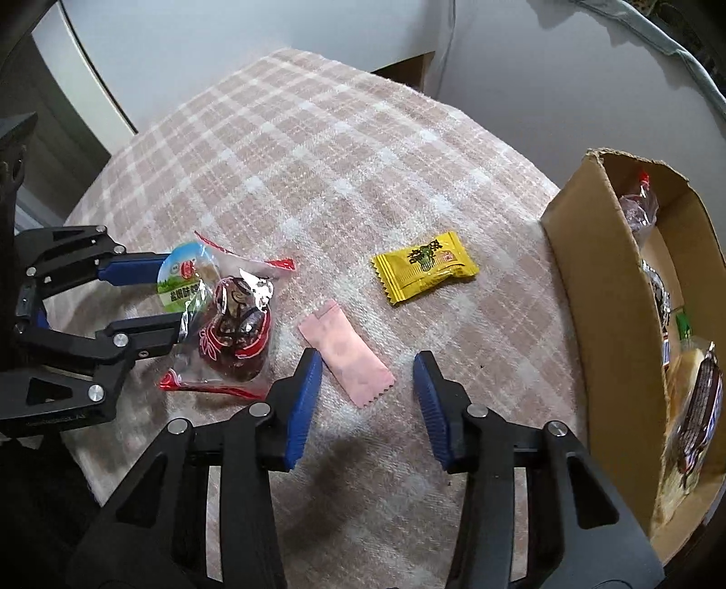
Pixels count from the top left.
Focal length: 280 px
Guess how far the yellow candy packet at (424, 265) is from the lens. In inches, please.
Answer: 5.2 inches
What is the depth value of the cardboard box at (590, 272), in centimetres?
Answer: 10.4 centimetres
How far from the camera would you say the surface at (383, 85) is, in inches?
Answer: 7.7 inches
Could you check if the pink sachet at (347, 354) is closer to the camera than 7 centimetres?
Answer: no
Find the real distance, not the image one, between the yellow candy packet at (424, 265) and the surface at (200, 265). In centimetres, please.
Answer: 11.3 centimetres
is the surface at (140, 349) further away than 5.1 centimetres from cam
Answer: yes
